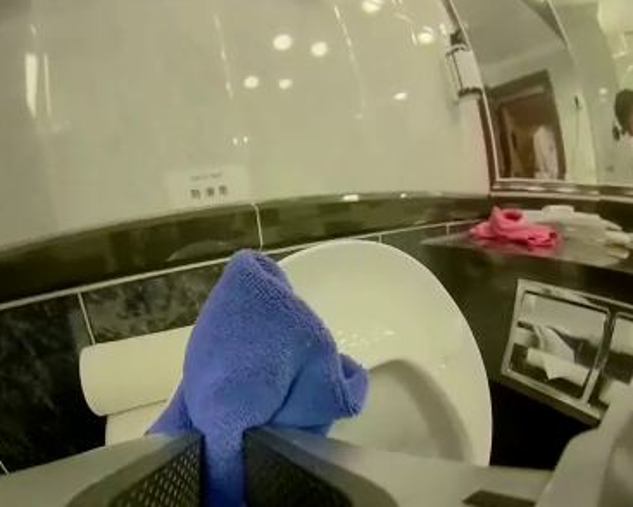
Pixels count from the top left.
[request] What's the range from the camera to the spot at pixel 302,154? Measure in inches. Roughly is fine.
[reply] 15 in from the camera.
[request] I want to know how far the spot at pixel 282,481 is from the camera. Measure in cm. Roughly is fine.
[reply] Maybe 7 cm.
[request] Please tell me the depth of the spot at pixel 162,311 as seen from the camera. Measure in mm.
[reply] 268 mm or so.
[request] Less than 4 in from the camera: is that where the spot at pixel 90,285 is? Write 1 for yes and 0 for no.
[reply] 0
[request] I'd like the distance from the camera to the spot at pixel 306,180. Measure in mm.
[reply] Around 378 mm.
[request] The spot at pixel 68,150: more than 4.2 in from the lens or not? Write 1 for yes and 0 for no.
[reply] 1
